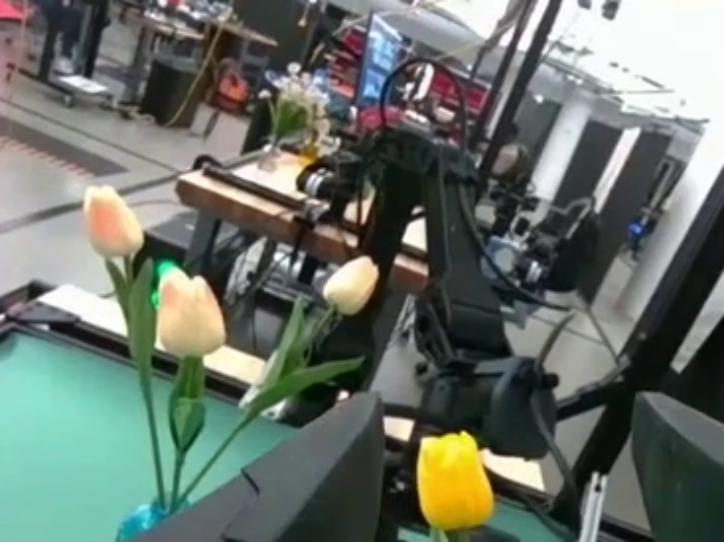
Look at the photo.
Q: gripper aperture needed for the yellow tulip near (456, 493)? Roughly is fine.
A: Something like 32 millimetres.
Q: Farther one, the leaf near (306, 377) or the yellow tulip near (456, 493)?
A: The leaf is further.
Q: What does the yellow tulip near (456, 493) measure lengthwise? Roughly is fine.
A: Around 46 millimetres, longest side.
